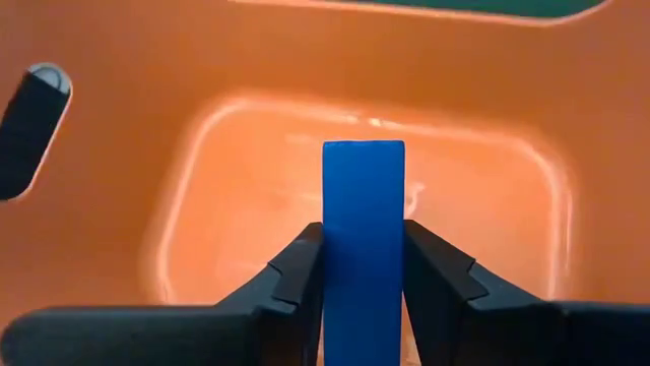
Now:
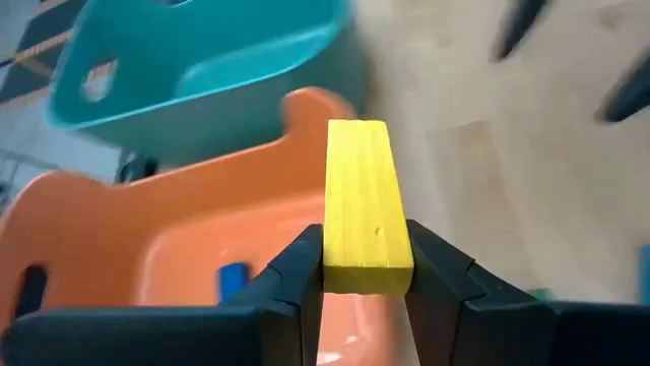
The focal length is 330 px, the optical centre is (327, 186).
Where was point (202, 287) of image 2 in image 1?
[280, 195]
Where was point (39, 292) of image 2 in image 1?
[45, 115]
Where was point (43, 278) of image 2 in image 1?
[55, 93]
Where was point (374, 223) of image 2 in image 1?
moved
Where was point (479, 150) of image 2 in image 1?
out of view
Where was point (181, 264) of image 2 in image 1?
[251, 152]
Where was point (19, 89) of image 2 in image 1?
out of view
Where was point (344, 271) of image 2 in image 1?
moved
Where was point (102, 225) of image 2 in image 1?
[164, 46]
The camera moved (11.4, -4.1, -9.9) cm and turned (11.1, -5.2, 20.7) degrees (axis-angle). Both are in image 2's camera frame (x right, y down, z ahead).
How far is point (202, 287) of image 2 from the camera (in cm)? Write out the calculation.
In image 1: (280, 195)
Lens distortion: small
With the camera's turn undone = (280, 195) rotated by (-11.1, 5.2, -20.7) degrees = (327, 270)
Parallax in x = 327 − 202 = 125 px
Pixels from centre = 327 − 327 = 0 px
Depth = (focal length × move right − pixels from centre × move ahead) ÷ parallax = (330 × 11.4 − 0 × (-9.9)) ÷ 125 = (3762 − 0) ÷ 125 = 3762 ÷ 125 = 30.1 cm
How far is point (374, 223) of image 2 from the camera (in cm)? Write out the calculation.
In image 1: it moved, so can't triangulate
Depth ≈ 9.2 cm
